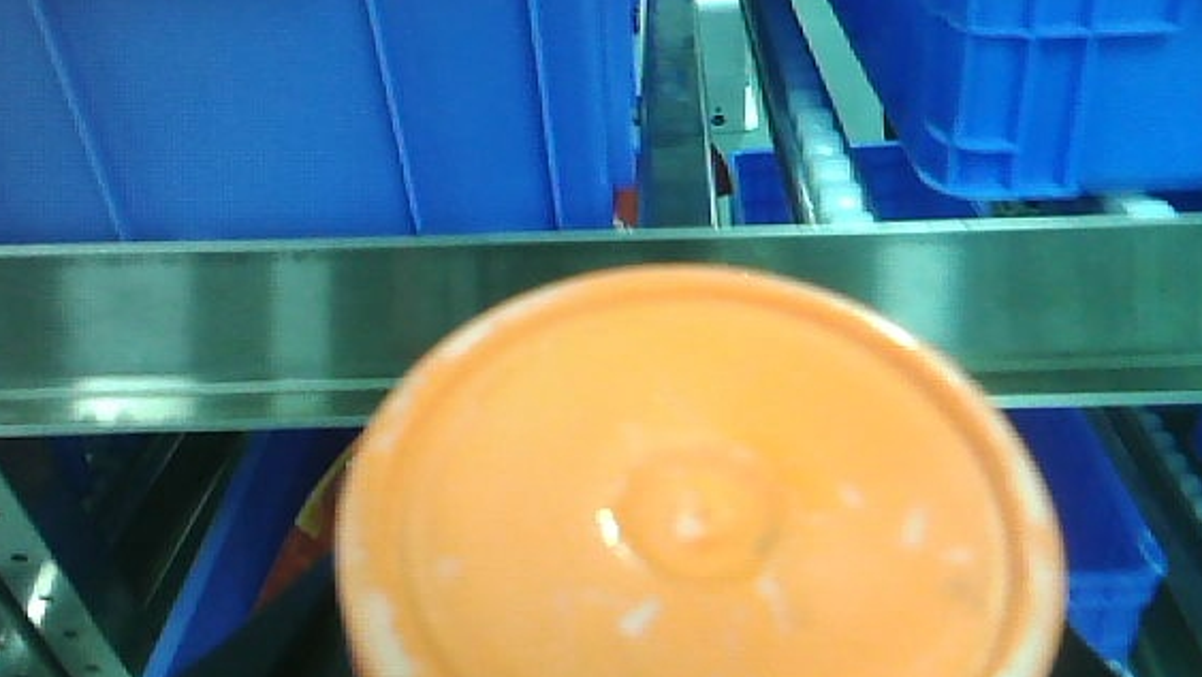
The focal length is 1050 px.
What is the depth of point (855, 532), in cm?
8.2
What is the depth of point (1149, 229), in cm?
42.7
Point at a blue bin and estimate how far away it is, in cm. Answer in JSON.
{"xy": [285, 39], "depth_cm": 41.2}
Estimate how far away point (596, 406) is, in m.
0.089
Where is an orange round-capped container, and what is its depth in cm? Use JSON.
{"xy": [699, 558], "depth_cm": 8.0}
